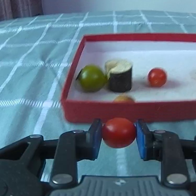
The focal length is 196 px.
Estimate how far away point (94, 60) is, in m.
0.336
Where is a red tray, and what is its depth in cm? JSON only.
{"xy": [152, 113], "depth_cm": 20.1}
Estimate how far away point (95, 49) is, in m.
0.360
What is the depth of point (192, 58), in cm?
34.1
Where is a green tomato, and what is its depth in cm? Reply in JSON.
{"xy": [92, 79], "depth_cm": 24.7}
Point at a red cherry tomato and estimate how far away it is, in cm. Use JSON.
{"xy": [119, 133], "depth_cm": 13.9}
